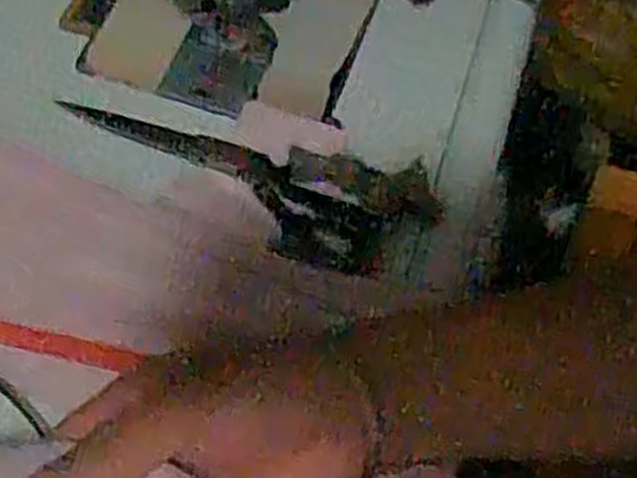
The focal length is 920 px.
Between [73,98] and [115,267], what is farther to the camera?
[73,98]

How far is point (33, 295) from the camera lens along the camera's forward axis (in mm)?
512

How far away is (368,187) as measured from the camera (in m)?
0.573

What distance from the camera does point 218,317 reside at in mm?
501

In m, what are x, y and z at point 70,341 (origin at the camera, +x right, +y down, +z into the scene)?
(-0.137, 0.056, 0.503)

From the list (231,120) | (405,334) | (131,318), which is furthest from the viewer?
(231,120)

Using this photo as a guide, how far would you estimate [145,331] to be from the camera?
503mm

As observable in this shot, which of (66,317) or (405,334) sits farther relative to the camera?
(66,317)

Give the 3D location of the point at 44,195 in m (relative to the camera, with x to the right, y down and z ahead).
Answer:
(-0.158, -0.025, 0.526)

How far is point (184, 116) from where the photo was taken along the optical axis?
619 millimetres

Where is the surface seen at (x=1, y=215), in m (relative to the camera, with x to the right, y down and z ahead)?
(-0.182, -0.013, 0.524)

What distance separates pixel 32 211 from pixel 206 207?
10.6 centimetres

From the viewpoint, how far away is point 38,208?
0.524 metres

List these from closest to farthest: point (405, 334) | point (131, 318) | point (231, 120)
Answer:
point (405, 334), point (131, 318), point (231, 120)

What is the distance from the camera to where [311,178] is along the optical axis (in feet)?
1.915

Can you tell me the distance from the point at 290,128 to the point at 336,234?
9.4 centimetres

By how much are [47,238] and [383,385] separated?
211mm

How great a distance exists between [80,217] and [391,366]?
0.200 metres

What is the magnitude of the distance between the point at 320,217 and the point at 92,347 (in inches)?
6.25

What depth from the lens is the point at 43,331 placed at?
506 millimetres

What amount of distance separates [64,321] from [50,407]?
50 millimetres

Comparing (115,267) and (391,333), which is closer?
(391,333)

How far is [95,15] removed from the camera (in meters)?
0.662
